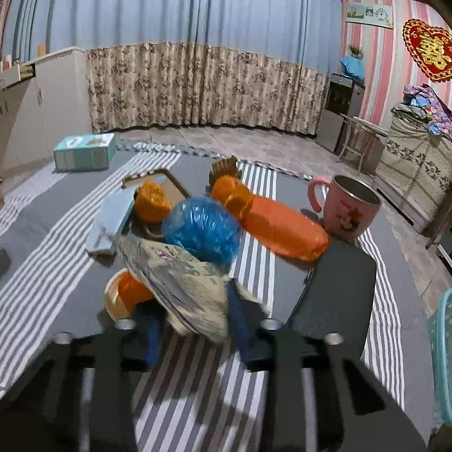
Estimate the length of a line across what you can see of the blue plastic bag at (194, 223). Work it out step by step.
Physical size ≈ 6.9 cm
Endpoints: (171, 211), (238, 246)
Size in pixels = sqrt((238 - 171)^2 + (246 - 211)^2) = 76 px
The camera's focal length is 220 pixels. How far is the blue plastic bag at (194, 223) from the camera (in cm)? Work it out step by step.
Depth = focal length * physical size / size in pixels = 220 * 6.9 / 76 = 20.0 cm
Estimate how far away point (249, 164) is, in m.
0.375
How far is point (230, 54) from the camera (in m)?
1.686
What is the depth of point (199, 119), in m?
2.159
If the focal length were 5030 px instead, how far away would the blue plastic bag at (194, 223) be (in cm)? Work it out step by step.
Depth = focal length * physical size / size in pixels = 5030 * 6.9 / 76 = 456.7 cm
